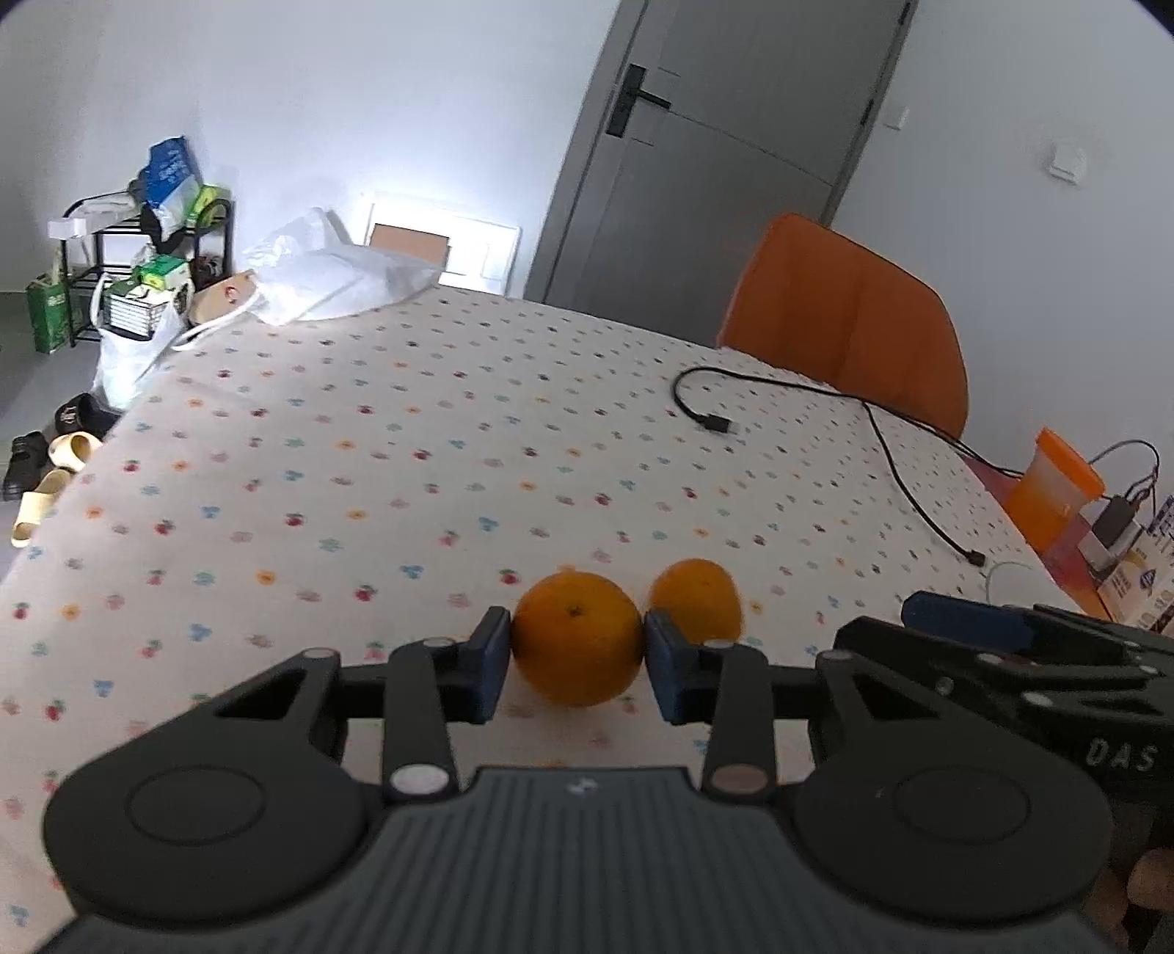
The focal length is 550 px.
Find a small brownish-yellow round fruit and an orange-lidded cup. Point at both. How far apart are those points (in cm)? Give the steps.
Small brownish-yellow round fruit: pixel (577, 637), depth ~ 13.4 cm
Orange-lidded cup: pixel (1041, 508), depth ~ 41.7 cm
Offset in the image plane ~ 48.0 cm
Depth offset = 41.7 - 13.4 = 28.3 cm
Total distance = sqrt(offset in the image plane**2 + depth offset**2) = sqrt(48.0**2 + 28.3**2) = 55.7 cm
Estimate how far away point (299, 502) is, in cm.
20.4
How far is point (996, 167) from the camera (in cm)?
85.5
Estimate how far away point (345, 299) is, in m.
0.324
